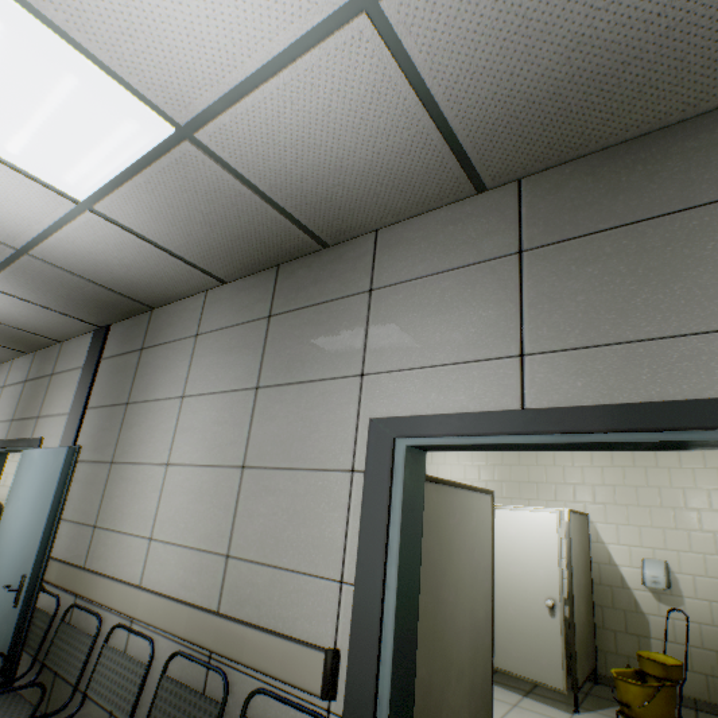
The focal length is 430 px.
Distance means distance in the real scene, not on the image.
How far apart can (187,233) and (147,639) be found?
2409 millimetres

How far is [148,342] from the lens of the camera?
3.79 metres

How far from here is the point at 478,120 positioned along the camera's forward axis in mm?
1750

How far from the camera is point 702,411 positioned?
1308 millimetres

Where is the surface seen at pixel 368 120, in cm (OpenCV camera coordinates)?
(4, -98, 181)

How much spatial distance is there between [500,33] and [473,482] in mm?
6258

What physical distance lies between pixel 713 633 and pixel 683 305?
530 cm

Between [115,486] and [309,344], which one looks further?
[115,486]

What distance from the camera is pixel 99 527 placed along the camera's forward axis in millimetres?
3311

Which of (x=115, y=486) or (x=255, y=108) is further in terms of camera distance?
(x=115, y=486)

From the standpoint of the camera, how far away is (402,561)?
70.8 inches

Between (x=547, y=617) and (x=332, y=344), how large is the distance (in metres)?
4.13

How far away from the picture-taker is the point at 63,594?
3305 millimetres

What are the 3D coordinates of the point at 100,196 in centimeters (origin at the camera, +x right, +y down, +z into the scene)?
(-144, -90, 249)

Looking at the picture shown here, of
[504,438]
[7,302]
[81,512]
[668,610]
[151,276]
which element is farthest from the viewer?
[668,610]

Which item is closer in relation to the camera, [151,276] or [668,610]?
[151,276]

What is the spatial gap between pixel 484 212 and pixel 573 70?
66 centimetres

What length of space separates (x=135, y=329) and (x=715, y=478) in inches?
261

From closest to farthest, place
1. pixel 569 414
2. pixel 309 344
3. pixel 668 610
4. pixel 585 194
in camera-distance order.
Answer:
1. pixel 569 414
2. pixel 585 194
3. pixel 309 344
4. pixel 668 610

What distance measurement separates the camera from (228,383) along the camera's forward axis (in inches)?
114

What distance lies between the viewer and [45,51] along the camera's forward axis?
66.8 inches

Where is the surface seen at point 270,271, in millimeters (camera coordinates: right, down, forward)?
(-610, -599, 3032)

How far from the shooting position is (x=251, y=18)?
4.89 feet
